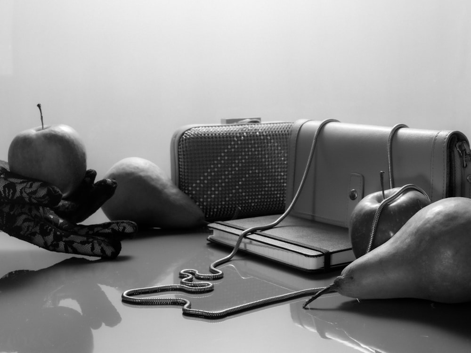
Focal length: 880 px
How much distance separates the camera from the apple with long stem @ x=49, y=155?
About 80.2 cm from the camera.

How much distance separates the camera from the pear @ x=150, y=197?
About 95.2 cm from the camera.

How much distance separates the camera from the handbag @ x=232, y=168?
About 99.1 cm from the camera.

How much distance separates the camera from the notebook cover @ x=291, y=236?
About 82.4 cm from the camera.

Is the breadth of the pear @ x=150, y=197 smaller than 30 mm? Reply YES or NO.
NO

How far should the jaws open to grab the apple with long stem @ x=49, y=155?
The apple with long stem @ x=49, y=155: about 7.3 cm.

